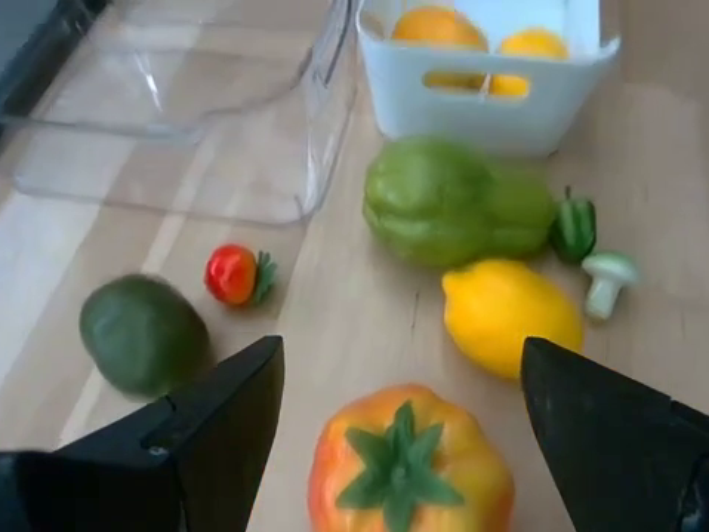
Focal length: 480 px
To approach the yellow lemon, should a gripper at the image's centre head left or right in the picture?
right
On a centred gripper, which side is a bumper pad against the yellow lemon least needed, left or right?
left
